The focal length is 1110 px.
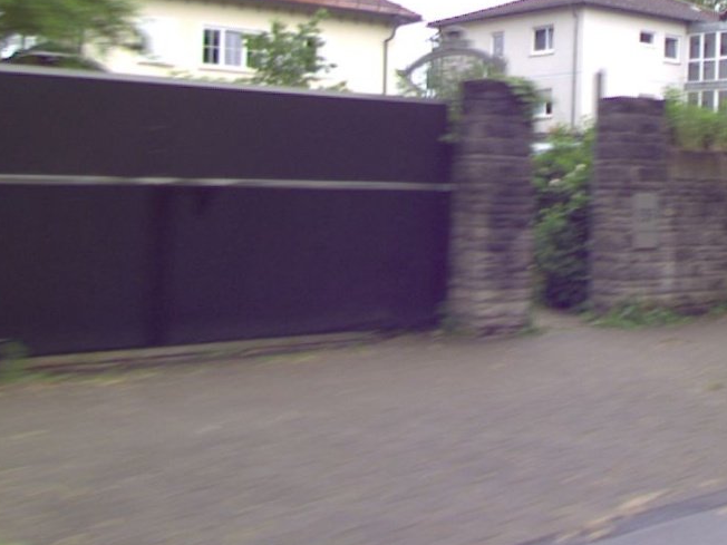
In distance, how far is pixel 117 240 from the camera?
8556 mm

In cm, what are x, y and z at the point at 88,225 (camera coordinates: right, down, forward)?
(-198, -35, 845)

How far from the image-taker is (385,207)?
9751 mm

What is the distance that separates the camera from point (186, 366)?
8.45 m

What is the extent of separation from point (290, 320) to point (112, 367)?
60.8 inches

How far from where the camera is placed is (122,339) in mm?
8650

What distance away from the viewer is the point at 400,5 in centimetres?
4369

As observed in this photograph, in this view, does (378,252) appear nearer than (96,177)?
No

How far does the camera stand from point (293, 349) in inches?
359

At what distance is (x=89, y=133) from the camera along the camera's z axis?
8.35 m

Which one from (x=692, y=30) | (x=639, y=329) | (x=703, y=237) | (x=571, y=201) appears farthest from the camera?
(x=692, y=30)

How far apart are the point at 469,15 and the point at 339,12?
1115 cm

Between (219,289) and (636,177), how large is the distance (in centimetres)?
438

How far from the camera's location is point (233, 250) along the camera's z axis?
9034 mm

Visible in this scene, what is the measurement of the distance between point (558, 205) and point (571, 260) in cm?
114

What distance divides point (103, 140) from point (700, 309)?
6.39 m

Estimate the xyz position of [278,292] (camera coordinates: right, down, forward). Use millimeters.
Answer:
(-672, 146, 9271)

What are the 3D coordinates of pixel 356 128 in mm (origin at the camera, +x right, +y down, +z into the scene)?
(-51, -1187, 9504)

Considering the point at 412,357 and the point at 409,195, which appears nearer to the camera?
the point at 412,357

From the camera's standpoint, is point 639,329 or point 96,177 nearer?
point 96,177

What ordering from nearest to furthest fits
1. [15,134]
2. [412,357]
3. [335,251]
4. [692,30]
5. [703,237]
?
[15,134]
[412,357]
[335,251]
[703,237]
[692,30]

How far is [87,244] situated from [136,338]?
78cm

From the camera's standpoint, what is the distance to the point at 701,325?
10531 millimetres
